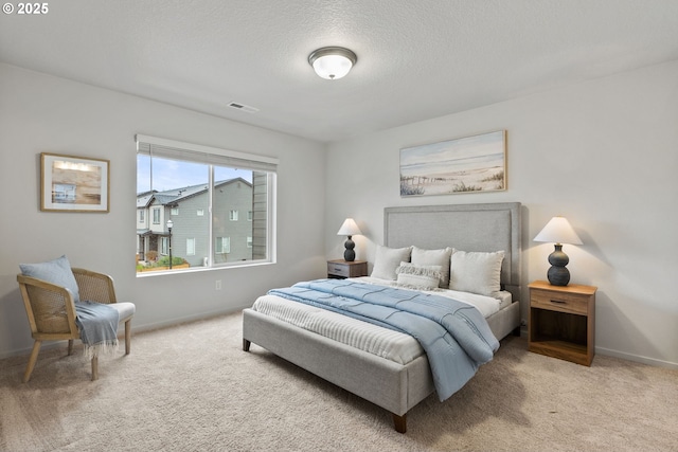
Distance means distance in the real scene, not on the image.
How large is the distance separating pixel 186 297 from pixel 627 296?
178 inches

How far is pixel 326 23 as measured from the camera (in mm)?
2242

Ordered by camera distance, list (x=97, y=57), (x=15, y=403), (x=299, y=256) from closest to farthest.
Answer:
1. (x=15, y=403)
2. (x=97, y=57)
3. (x=299, y=256)

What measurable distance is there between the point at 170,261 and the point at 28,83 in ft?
6.92

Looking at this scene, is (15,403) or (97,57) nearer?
(15,403)

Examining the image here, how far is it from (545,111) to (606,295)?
1879 millimetres

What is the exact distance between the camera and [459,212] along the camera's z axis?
3.89 m

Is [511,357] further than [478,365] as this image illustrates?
Yes

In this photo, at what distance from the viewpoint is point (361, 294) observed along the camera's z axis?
2.89 meters

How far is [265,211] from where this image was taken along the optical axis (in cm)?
489

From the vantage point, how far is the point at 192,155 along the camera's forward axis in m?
3.94

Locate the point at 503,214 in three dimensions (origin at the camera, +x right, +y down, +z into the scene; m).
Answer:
(1.77, -0.13, 3.54)

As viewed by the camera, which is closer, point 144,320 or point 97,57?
point 97,57

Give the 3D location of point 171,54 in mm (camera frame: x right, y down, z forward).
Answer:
(-1354, -1384, 2660)

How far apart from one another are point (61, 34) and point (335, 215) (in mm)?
3791

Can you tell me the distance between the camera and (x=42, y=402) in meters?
2.18

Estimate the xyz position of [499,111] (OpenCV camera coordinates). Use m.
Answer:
(1.79, -1.27, 3.67)

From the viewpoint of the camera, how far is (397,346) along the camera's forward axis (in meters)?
2.01

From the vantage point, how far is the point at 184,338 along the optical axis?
11.2ft

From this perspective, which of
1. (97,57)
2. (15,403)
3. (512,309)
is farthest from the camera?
(512,309)

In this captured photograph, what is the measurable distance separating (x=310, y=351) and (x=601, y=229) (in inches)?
113

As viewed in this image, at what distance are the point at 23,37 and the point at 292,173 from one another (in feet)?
10.3

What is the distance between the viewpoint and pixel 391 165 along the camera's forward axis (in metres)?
4.64
